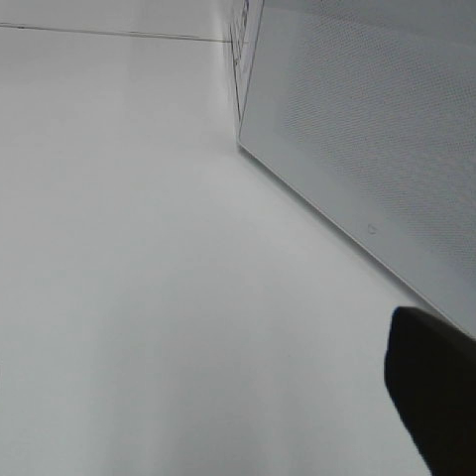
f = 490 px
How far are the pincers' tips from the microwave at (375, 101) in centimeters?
~28.2 cm
